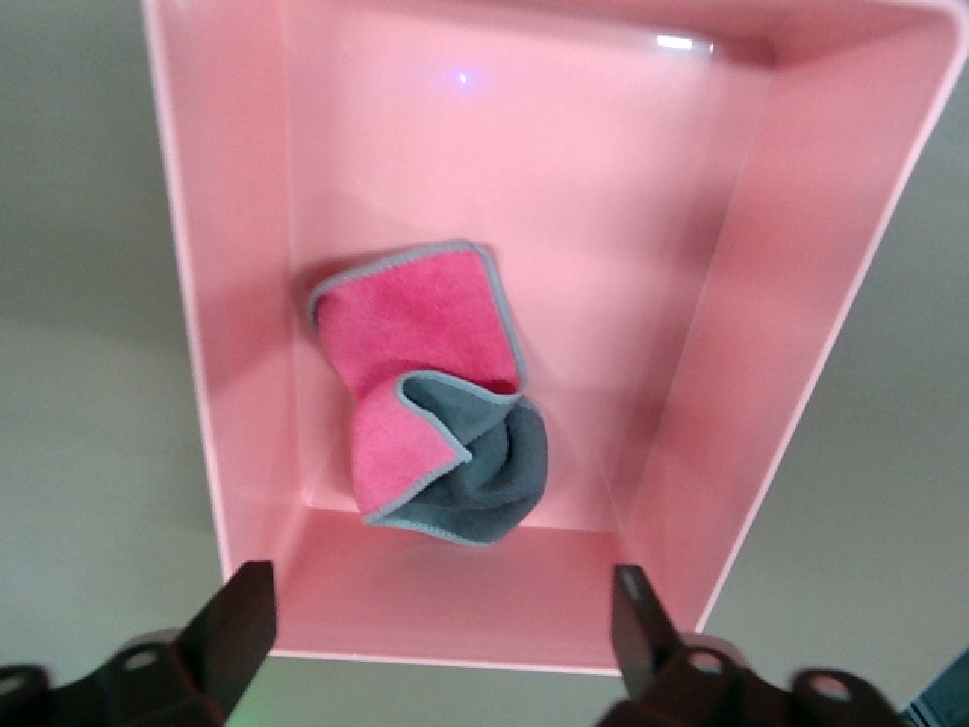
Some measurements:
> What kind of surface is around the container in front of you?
It is a plain, smooth grey-green surface.
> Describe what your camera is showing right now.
A crumpled pink and dark grey cloth lies inside a pink rectangular bin, with two black gripper fingers at the bottom of the view.
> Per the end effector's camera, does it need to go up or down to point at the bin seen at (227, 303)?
Up.
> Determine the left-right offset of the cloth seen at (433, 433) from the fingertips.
Left 17 millimetres.
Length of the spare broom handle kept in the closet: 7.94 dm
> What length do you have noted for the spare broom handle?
7.94 dm
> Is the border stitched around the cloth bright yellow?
No, the stitched border is grey.
